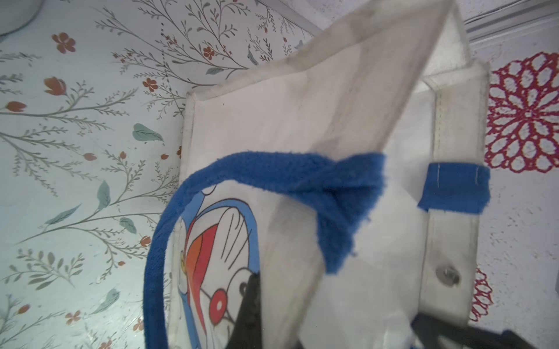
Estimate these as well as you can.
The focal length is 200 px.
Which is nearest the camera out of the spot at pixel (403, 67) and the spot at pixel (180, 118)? spot at pixel (403, 67)
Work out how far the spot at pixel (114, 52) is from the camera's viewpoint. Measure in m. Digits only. 0.203
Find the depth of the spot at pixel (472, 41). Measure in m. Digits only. 0.436
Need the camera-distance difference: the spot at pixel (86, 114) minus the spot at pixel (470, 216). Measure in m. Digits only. 0.034
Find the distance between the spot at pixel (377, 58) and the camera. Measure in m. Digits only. 0.068
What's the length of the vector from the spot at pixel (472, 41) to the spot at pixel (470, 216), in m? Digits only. 0.511
